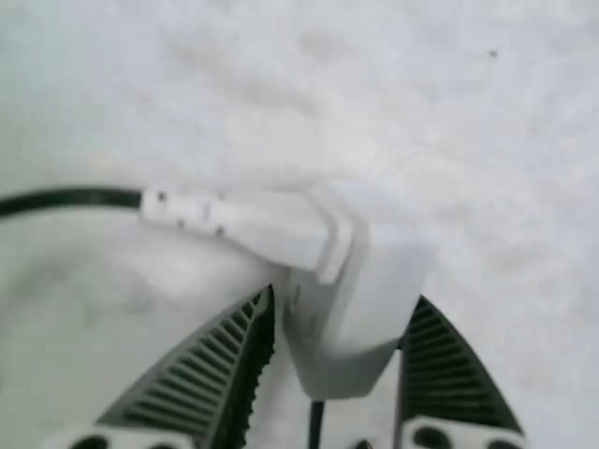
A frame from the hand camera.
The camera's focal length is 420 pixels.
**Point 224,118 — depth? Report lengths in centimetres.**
About 10.6 centimetres.

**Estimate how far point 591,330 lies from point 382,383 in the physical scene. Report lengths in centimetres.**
Roughly 7.1 centimetres.

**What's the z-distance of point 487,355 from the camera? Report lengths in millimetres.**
I'd estimate 142 millimetres.

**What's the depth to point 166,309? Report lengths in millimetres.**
I'd say 129 millimetres.

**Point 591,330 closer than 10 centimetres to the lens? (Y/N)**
N

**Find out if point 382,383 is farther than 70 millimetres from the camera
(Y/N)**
Y

